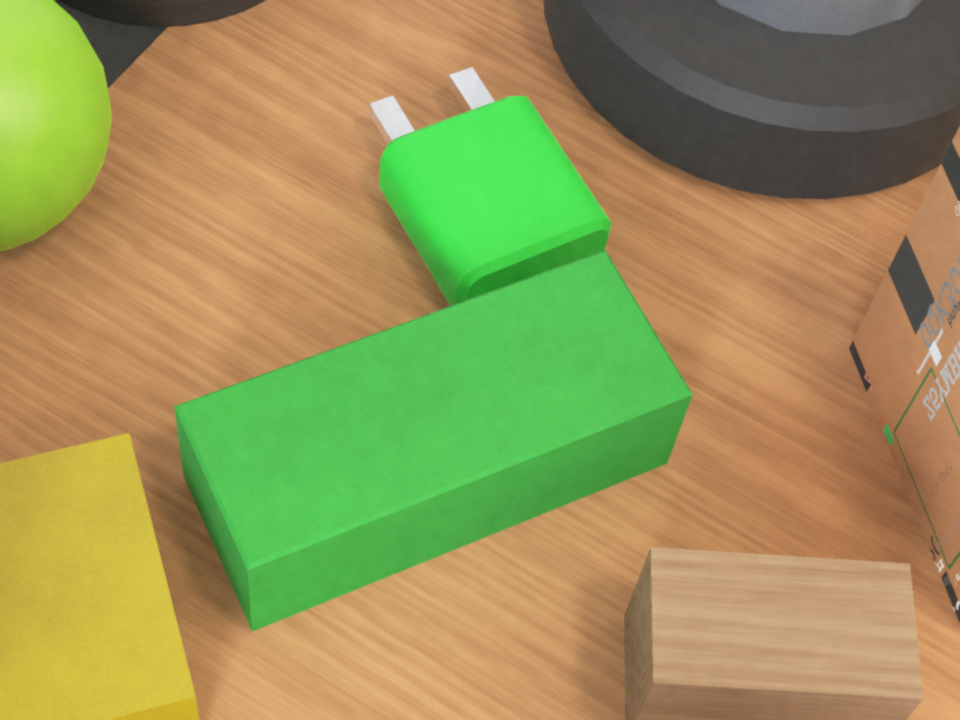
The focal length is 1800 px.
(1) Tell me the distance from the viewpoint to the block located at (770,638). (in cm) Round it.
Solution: 35 cm
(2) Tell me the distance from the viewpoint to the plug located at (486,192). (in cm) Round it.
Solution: 42 cm
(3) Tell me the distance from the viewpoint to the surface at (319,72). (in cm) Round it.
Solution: 46 cm
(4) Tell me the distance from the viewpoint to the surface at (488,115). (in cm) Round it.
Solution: 43 cm
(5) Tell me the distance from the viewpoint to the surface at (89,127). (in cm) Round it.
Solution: 40 cm
